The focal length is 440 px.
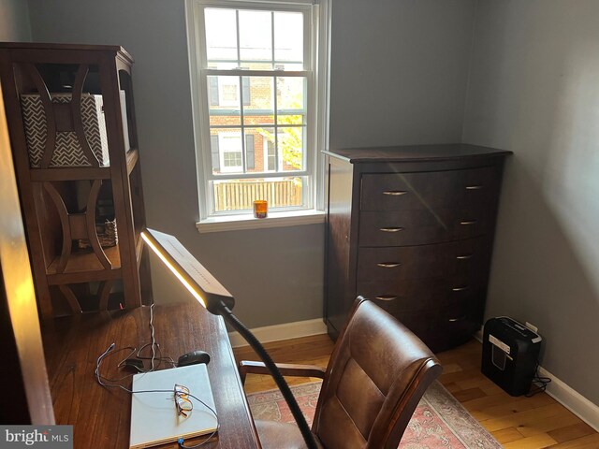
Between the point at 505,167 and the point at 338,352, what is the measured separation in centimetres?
176

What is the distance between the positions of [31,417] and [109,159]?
62.0 inches

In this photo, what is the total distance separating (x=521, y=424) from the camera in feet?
7.15

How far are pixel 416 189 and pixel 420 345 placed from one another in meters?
1.31

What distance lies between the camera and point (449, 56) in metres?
2.79

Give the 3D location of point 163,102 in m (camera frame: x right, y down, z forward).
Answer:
(-0.74, -0.66, 2.37)

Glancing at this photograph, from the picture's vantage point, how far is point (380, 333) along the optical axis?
4.29 feet

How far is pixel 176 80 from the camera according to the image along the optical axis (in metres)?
2.37

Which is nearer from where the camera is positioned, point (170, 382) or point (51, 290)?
point (170, 382)

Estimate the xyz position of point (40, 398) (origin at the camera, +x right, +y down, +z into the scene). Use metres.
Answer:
(-0.19, 0.13, 0.32)

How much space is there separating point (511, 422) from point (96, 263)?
2126mm

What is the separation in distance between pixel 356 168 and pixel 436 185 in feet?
1.52

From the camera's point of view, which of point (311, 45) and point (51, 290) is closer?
point (51, 290)

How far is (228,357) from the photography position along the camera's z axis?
4.74ft

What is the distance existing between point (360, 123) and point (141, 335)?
5.94 ft

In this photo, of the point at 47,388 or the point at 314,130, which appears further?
the point at 314,130

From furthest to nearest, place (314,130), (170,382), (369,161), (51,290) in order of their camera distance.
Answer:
1. (314,130)
2. (369,161)
3. (51,290)
4. (170,382)

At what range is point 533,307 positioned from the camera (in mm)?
2480

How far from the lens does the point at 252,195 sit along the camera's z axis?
2.80 m

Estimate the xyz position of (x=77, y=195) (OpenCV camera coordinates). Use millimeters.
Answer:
(-1160, -154, 2281)

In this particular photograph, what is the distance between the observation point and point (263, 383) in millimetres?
2498

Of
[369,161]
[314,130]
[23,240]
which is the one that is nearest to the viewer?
[23,240]

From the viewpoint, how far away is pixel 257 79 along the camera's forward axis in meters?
2.59
